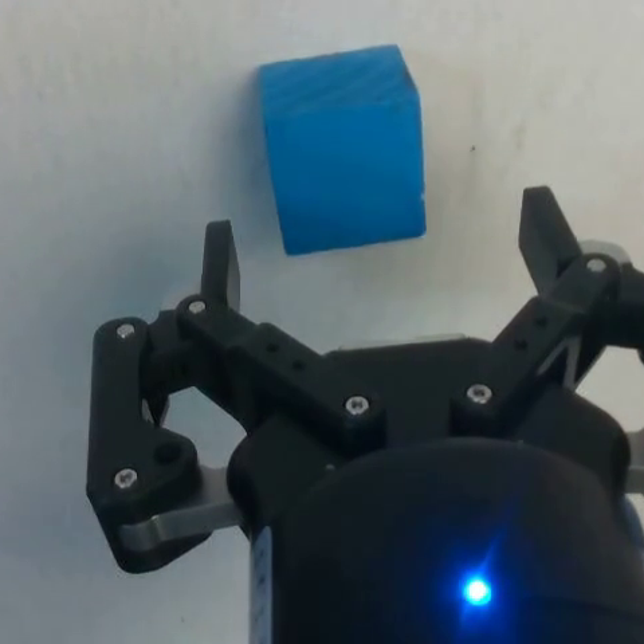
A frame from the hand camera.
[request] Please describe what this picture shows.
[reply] The picture shows a black robotic gripper with open jaws and a glowing blue light, positioned near a blue block on a pale, plain surface.
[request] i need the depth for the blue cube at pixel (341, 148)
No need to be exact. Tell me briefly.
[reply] From the viewpoint of this photo, the blue cube at pixel (341, 148) is 26 centimetres away.
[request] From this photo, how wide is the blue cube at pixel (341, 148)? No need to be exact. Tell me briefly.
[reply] The blue cube at pixel (341, 148) is approximately 5 centimetres in width.
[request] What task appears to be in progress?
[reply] Possibly grasping a block
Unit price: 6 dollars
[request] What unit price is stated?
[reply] The stated unit price is 6 dollars.
